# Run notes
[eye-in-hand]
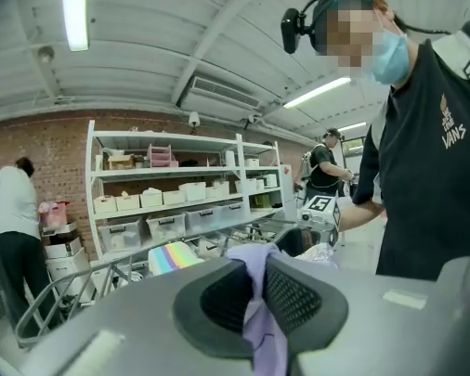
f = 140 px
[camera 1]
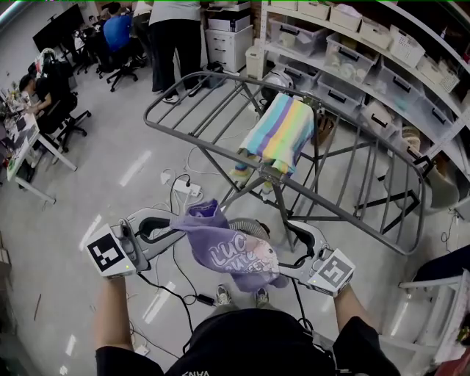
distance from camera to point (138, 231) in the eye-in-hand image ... 135 cm.
